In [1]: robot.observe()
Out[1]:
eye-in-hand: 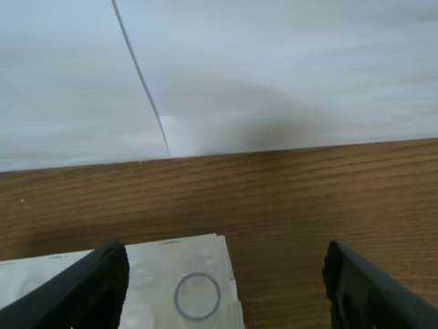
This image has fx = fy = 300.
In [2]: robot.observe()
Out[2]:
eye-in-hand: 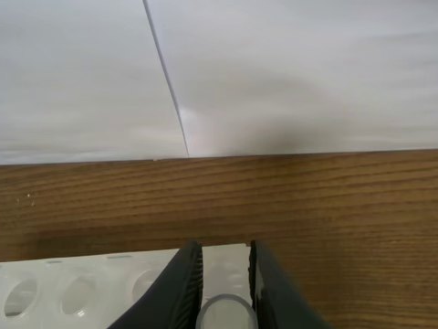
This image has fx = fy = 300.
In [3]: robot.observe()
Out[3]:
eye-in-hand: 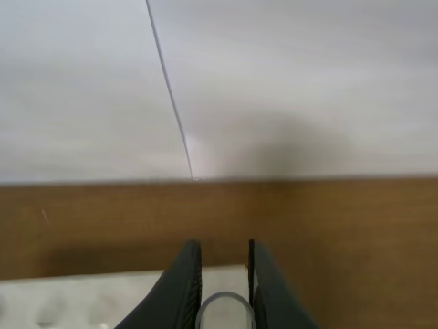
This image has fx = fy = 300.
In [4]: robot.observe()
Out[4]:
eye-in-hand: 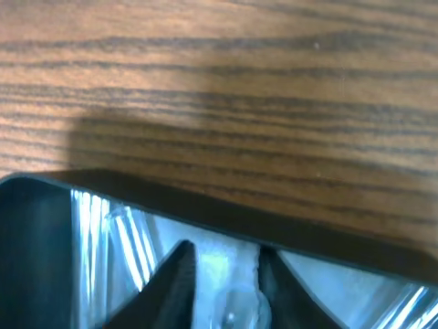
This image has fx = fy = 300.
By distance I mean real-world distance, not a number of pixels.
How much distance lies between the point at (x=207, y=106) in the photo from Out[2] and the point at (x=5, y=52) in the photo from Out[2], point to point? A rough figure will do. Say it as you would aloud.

One hundred forty-six millimetres

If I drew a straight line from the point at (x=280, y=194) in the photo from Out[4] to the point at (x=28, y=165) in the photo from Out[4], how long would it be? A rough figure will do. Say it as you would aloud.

One hundred thirty-two millimetres

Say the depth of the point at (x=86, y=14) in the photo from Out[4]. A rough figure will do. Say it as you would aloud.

One hundred thirty-seven millimetres

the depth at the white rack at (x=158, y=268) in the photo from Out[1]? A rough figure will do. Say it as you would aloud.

One hundred fifty-five millimetres

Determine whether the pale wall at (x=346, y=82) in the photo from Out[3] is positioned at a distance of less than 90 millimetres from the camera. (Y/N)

N

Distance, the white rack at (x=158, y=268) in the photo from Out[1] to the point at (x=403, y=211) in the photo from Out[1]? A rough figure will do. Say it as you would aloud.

Two hundred seventeen millimetres

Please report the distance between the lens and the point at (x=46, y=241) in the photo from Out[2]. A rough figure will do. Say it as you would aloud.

Two hundred fifty millimetres

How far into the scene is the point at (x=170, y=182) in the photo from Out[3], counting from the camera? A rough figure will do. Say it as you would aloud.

Three hundred seven millimetres

